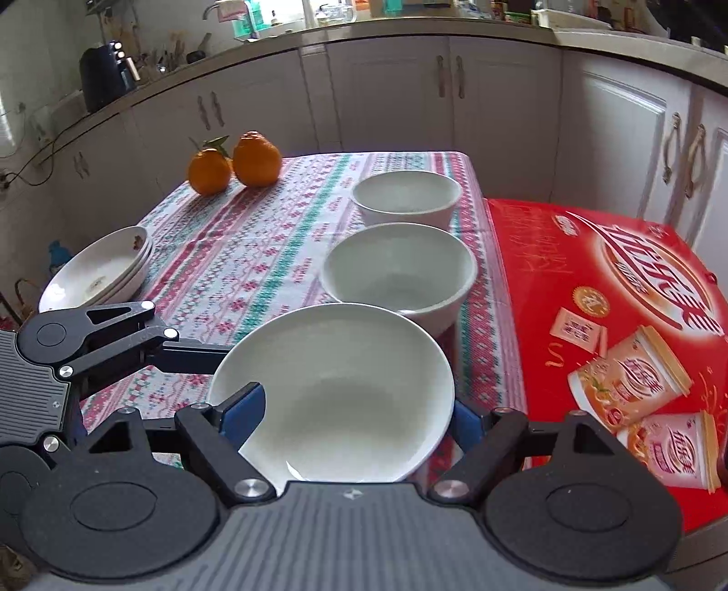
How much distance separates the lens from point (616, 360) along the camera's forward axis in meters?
0.217

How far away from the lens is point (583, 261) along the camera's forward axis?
0.302 meters

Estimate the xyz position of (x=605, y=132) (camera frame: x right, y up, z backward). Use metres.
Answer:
(0.638, 0.452, -0.585)

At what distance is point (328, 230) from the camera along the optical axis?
38.0 cm

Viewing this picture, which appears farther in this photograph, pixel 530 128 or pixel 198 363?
pixel 530 128

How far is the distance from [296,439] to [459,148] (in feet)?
3.672

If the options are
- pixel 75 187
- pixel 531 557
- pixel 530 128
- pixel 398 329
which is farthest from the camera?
pixel 75 187

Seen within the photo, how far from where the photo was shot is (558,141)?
89.6 centimetres

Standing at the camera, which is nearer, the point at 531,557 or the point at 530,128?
the point at 531,557

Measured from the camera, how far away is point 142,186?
4.081ft

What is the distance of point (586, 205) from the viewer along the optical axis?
30.68 inches

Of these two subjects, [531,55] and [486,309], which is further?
[531,55]

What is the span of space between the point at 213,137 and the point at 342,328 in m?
1.237

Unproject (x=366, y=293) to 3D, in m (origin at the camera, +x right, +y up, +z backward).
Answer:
(0.012, 0.015, -0.274)

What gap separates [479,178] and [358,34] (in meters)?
0.637

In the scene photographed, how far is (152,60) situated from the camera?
114.2 cm

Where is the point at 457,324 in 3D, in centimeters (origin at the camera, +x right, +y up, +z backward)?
(8.1, -1.0, -25.2)

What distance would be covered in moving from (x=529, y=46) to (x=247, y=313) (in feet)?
3.654

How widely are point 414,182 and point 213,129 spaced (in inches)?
41.60

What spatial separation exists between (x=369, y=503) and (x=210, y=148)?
59.3 centimetres

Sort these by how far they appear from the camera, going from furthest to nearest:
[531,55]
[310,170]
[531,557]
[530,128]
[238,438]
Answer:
[530,128]
[531,55]
[310,170]
[238,438]
[531,557]

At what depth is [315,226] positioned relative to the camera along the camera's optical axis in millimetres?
390

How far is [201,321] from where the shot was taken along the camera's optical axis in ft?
0.969
